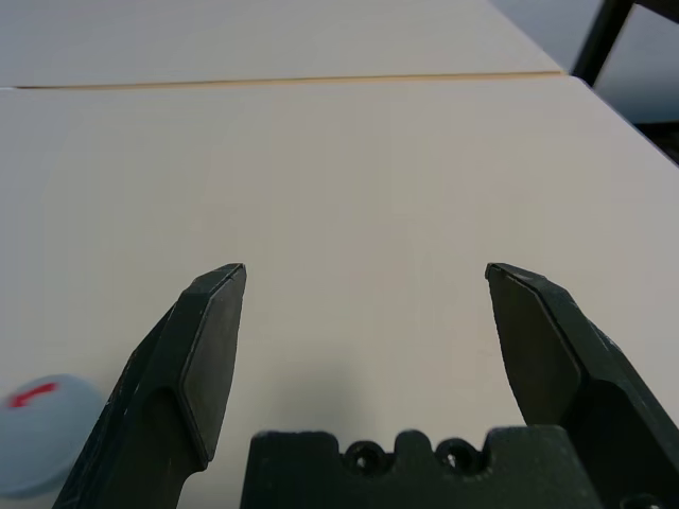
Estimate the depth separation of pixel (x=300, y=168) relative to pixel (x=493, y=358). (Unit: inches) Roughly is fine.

4 inches

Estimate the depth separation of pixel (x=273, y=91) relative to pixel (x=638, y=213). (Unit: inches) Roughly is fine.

5 inches

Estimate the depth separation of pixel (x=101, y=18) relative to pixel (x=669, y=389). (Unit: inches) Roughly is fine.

14 inches

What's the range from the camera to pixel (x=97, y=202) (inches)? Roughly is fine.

11 inches

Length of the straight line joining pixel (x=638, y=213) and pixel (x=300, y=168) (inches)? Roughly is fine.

9 inches

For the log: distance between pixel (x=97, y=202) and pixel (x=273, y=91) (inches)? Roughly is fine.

8 inches

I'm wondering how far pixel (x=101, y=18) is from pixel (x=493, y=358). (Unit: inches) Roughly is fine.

24 inches

